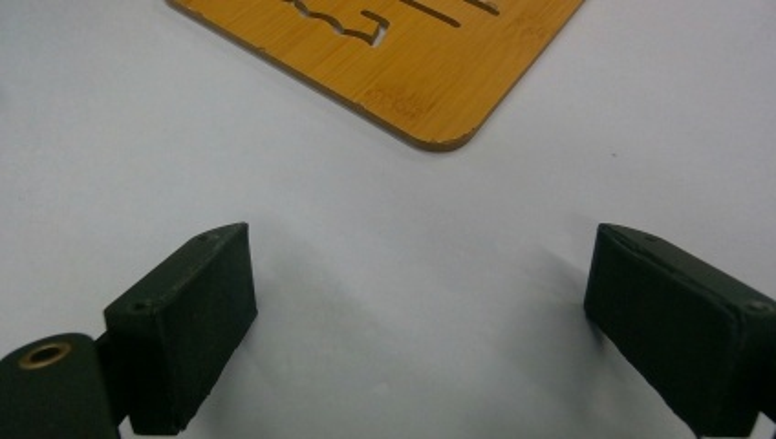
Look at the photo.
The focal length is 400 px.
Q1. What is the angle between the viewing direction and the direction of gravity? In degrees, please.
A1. 28

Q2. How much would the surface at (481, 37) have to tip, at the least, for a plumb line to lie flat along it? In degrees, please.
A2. 89

